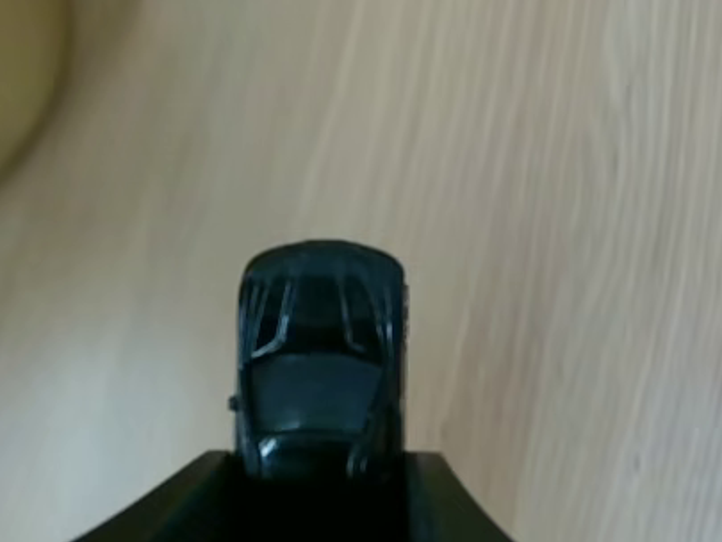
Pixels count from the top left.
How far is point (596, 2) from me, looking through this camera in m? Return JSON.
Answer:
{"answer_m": 0.213}
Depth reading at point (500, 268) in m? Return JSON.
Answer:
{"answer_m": 0.198}
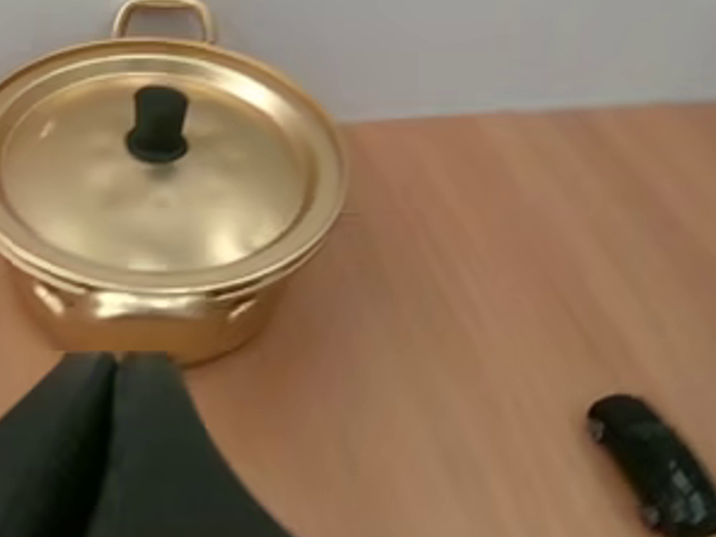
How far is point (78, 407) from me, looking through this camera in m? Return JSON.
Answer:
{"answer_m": 0.101}
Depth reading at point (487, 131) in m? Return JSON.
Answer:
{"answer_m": 0.589}
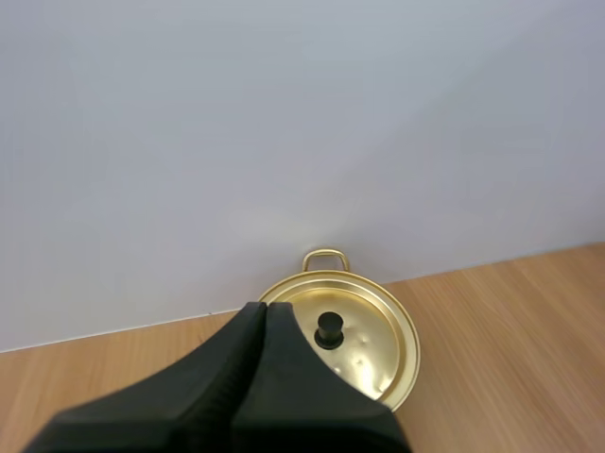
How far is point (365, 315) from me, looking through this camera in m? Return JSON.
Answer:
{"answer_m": 0.377}
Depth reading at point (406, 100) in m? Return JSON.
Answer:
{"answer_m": 0.325}
